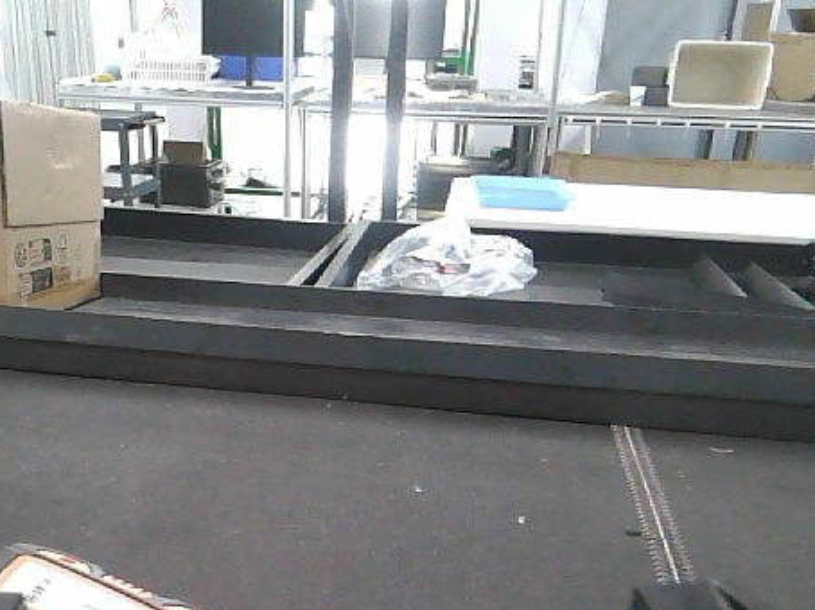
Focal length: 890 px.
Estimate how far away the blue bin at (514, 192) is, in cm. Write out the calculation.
Real size ≈ 22.6 cm
Edge pixels: (475, 190), (570, 195)
Apparent size = √((570 − 475)² + (195 − 190)²) = 95 px
Distance from the camera = focal length × real size / apparent size = 890 × 22.6 / 95 = 211.7 cm
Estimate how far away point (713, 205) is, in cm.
218.2
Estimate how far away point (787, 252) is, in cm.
173.8
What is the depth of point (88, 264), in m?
1.198
